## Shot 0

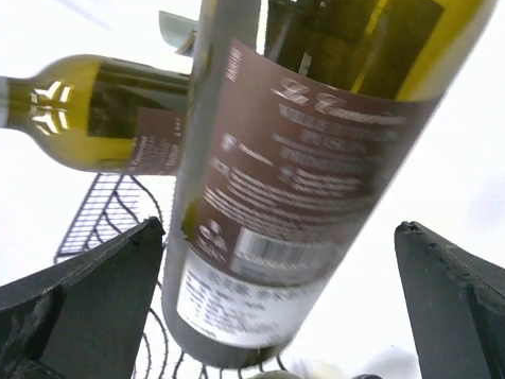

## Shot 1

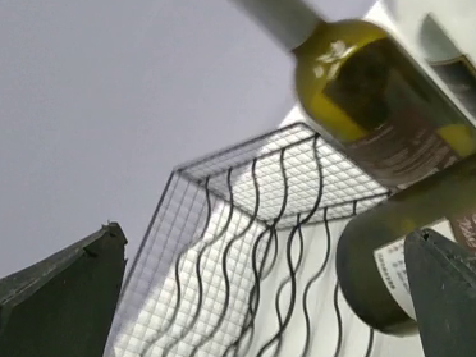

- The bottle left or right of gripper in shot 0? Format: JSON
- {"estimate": "left"}
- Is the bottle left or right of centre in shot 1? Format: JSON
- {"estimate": "right"}
